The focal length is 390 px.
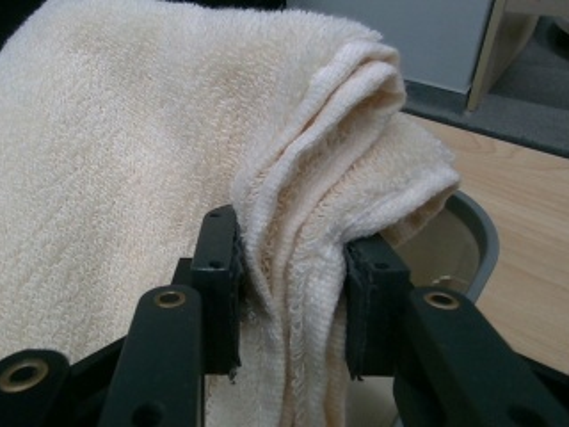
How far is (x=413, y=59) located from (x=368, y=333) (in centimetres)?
140.8

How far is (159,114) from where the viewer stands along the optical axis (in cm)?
9.3

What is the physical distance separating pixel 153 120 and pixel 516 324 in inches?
9.49

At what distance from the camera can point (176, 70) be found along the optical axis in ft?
0.299

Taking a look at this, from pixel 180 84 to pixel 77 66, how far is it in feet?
0.122

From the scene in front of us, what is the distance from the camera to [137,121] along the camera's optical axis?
0.309ft

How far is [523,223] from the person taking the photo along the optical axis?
11.45 inches

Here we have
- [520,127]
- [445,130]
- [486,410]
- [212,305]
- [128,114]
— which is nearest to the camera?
[486,410]

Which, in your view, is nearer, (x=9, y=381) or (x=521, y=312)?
(x=9, y=381)

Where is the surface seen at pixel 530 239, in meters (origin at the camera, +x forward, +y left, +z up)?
(0.281, -0.168, -0.018)

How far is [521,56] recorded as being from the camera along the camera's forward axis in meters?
1.539

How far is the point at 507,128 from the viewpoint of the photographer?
1258 mm

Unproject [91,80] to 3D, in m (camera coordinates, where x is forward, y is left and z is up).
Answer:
(0.101, 0.053, 0.036)

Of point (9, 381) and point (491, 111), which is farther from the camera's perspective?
point (491, 111)

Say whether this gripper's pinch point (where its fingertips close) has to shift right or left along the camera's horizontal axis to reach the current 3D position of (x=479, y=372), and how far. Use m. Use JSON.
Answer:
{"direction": "right", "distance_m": 0.028}

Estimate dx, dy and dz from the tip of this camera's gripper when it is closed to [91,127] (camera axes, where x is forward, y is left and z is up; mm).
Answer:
(-16, 49, 29)

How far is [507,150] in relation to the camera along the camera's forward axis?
34.3 cm

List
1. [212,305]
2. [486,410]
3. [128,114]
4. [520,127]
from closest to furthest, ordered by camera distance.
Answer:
[486,410], [212,305], [128,114], [520,127]

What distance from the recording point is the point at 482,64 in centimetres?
121.9

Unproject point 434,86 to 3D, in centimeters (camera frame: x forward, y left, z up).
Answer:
(134.2, -49.9, 42.7)

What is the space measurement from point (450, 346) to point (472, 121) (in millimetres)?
1400

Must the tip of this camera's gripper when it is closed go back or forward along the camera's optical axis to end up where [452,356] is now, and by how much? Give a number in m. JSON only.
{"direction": "back", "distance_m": 0.054}

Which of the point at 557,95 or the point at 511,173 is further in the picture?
the point at 557,95

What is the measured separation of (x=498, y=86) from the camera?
1.418 meters

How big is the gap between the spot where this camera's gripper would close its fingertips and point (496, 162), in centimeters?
28.8

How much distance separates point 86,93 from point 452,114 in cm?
138.7

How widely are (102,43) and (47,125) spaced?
1.07 inches
